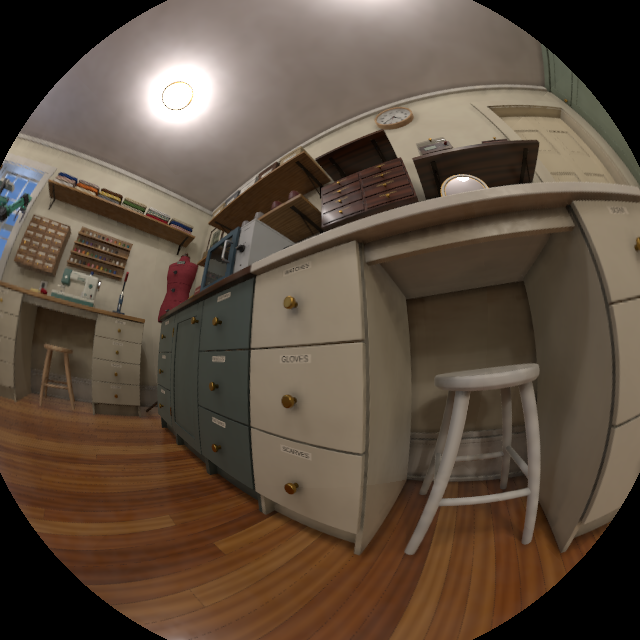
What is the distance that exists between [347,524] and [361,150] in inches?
58.01

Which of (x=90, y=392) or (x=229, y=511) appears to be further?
(x=90, y=392)

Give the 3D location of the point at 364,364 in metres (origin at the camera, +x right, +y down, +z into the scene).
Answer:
(0.081, 0.081, 0.377)

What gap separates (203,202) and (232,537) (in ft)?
9.961

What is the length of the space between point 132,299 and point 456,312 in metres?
2.503

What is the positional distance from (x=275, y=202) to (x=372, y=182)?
0.520 m

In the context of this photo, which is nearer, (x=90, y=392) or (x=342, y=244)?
(x=342, y=244)

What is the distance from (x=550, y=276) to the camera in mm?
326

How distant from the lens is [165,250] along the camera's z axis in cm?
184.7

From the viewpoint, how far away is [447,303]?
730 mm

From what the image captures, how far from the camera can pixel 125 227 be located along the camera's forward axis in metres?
1.415

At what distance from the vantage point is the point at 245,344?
1.874ft

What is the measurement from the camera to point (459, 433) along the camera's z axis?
0.336 meters

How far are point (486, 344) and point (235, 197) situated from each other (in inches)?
71.37

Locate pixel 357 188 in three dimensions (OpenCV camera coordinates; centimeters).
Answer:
(17.6, -61.9, 86.4)

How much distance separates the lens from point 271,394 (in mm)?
482

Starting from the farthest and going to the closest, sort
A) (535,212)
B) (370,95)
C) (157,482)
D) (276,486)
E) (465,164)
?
(370,95) > (465,164) > (157,482) > (276,486) > (535,212)

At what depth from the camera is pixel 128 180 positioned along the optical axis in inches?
52.69

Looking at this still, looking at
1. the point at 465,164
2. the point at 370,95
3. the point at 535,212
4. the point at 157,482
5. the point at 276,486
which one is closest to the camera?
the point at 535,212

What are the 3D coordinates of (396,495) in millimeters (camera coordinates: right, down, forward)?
(256, 588, 513)

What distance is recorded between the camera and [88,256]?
1.059 meters

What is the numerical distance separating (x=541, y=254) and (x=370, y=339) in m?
0.583

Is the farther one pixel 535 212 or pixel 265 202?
pixel 265 202
